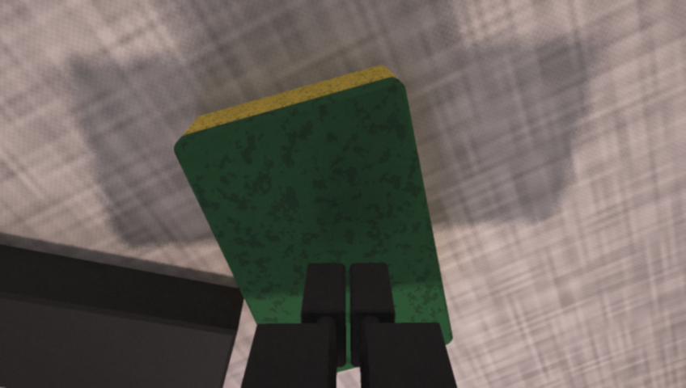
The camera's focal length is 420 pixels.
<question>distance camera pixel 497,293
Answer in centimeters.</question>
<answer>~16.8 cm.</answer>
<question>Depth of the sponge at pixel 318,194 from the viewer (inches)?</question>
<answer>~4.5 in.</answer>
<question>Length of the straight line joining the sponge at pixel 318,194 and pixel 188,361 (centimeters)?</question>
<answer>~7.6 cm.</answer>
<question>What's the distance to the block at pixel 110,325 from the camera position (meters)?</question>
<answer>~0.130 m.</answer>
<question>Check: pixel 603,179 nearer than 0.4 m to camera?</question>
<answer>Yep.</answer>
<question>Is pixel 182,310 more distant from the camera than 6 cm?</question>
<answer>Yep.</answer>
